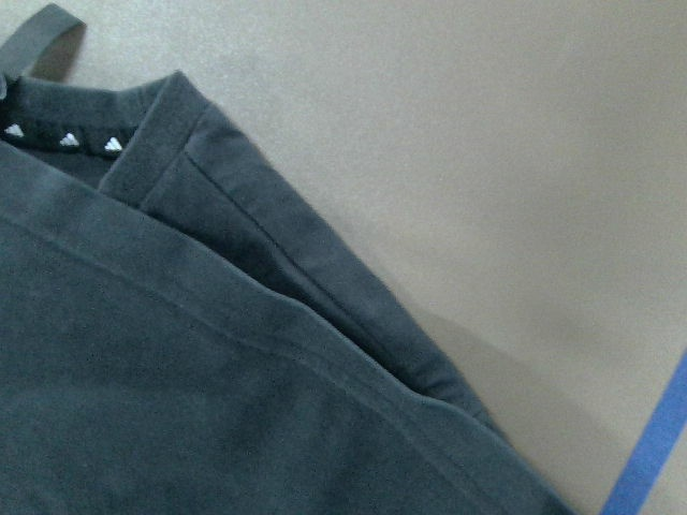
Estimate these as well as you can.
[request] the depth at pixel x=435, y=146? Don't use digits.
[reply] Seventeen centimetres
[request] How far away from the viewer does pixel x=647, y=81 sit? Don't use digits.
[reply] Sixteen centimetres
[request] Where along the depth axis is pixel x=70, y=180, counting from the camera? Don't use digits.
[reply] Eighteen centimetres
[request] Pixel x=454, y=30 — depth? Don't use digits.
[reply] Seventeen centimetres
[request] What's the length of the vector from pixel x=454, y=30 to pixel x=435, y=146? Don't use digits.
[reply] Four centimetres
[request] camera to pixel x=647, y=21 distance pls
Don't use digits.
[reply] Sixteen centimetres
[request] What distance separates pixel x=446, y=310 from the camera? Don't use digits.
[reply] Seventeen centimetres
